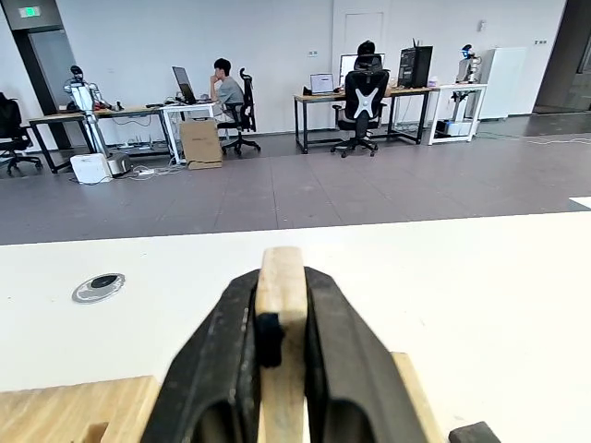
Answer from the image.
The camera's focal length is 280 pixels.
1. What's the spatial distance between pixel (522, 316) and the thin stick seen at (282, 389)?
~11.8 inches
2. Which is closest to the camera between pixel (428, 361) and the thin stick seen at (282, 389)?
the thin stick seen at (282, 389)
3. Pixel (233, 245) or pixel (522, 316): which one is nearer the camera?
pixel (522, 316)
